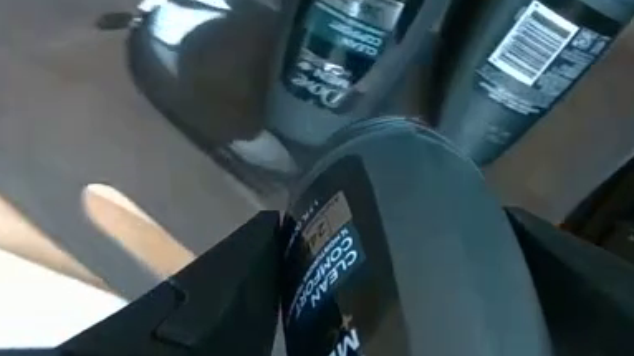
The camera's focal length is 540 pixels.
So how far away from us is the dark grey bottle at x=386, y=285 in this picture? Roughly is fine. Depth: 7 centimeters.
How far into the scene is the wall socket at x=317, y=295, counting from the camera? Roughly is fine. This image doesn't seem to have a wall socket in it.
